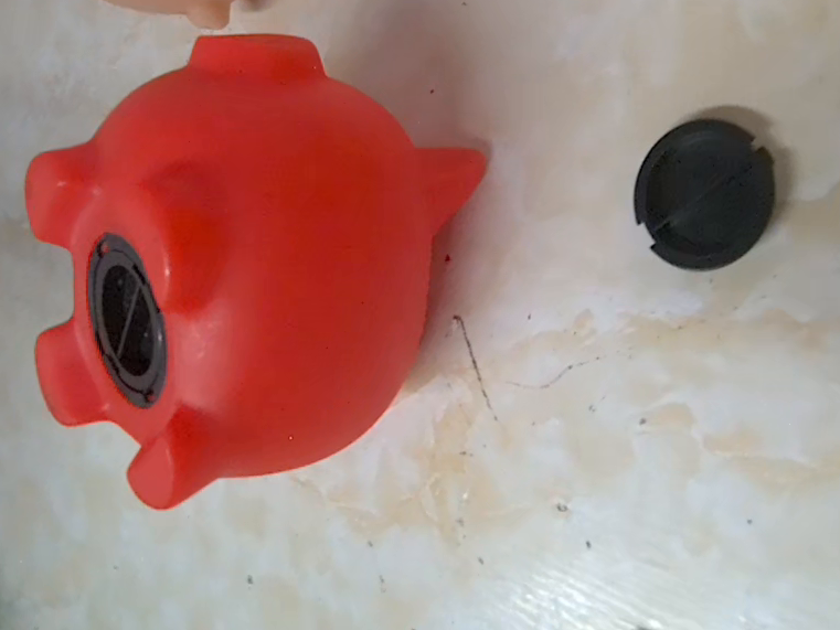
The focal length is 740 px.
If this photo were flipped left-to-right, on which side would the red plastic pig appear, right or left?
right

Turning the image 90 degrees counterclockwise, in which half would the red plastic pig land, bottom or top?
bottom

